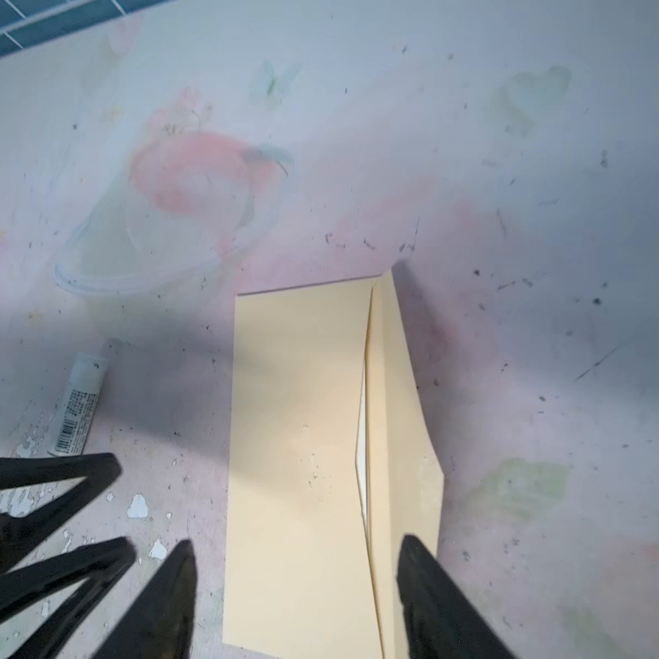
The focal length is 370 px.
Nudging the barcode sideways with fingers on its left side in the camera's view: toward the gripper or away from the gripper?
toward the gripper
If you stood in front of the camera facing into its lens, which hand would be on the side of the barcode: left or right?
right
